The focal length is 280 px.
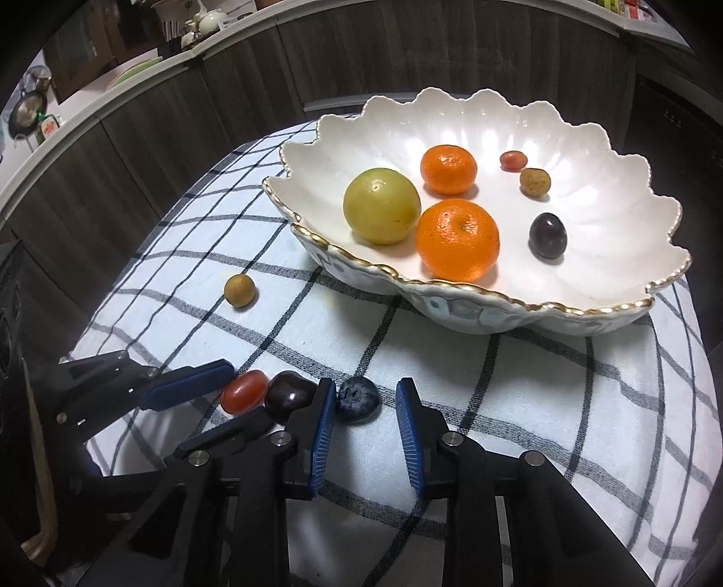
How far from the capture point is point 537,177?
0.169 meters

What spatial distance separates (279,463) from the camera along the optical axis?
0.066 metres

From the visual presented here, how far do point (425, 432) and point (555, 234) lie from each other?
0.138 metres

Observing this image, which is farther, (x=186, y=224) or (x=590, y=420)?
(x=186, y=224)

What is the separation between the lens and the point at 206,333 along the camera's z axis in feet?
0.571

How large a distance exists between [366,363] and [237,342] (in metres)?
0.085

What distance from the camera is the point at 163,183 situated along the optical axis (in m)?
0.684

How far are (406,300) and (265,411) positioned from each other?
99 millimetres

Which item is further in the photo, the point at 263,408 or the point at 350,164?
the point at 350,164

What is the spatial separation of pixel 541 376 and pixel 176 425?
0.701ft

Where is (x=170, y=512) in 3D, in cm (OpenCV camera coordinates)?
(-5.0, 5.1, 4.4)

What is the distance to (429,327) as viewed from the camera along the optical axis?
0.149 m

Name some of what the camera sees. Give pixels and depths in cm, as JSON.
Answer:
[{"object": "checked cloth", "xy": [497, 384], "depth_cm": 12.3}, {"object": "blueberry", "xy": [358, 400], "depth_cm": 12.1}]

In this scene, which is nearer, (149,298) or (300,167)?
(300,167)

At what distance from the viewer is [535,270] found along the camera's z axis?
0.146 metres

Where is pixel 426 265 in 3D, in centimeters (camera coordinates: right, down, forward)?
(3.3, -2.5, 14.7)

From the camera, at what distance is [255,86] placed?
26.19 inches

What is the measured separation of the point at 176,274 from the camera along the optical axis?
0.720 ft
